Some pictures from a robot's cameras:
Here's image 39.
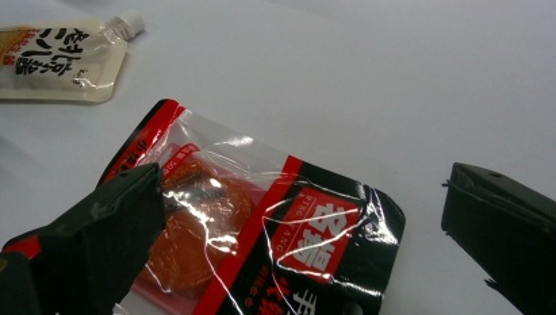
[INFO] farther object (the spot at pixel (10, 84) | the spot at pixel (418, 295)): The spot at pixel (10, 84).
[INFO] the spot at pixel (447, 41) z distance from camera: 24.2cm.
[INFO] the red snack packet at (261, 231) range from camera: 13.4cm.
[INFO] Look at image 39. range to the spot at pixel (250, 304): 11.8cm.
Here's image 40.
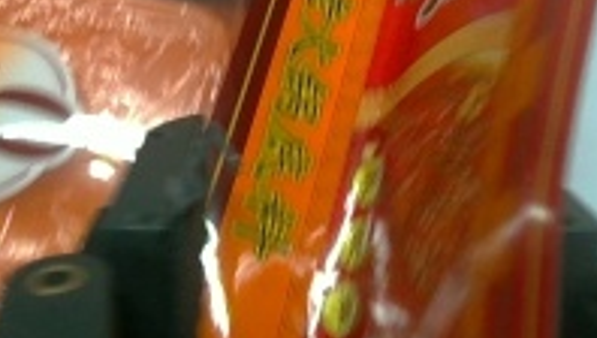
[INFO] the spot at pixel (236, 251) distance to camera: 11.3cm.
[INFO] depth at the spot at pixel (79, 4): 12.4cm.
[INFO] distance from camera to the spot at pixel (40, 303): 6.6cm.
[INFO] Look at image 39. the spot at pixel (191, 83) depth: 21.8cm.
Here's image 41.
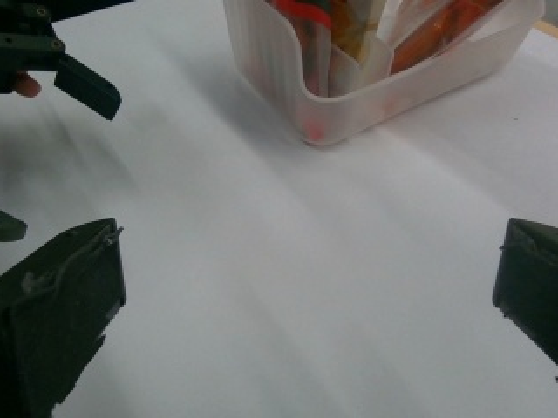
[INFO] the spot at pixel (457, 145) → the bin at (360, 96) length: 9.2cm.
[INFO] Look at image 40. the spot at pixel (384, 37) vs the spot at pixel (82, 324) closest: The spot at pixel (82, 324).
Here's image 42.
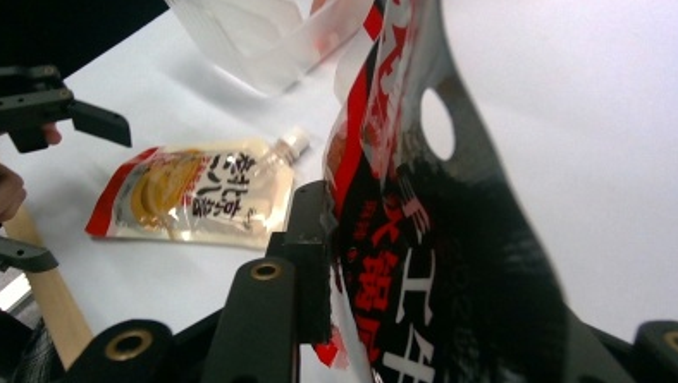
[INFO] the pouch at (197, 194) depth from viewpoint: 26.5cm.
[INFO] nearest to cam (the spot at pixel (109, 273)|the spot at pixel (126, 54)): The spot at pixel (109, 273).
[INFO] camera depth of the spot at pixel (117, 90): 41.2cm.
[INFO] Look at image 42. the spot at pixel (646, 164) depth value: 21.8cm.
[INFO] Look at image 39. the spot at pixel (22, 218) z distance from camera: 16.1cm.
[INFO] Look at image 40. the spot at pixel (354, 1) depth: 13.2cm.
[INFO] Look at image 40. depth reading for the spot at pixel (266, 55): 12.5cm.
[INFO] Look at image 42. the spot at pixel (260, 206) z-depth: 25.6cm.
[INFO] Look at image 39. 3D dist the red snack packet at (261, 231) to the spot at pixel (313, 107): 10.1cm.
